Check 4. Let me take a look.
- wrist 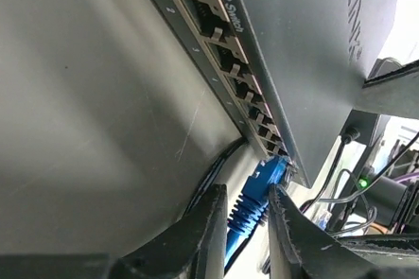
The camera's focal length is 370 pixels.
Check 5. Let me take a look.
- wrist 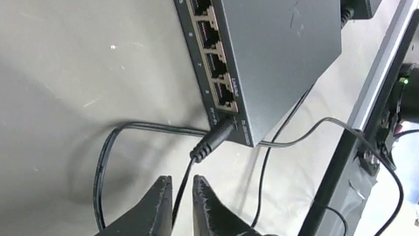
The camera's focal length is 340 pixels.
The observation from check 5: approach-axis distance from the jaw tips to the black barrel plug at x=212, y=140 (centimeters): 2
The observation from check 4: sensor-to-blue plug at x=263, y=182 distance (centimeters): 15
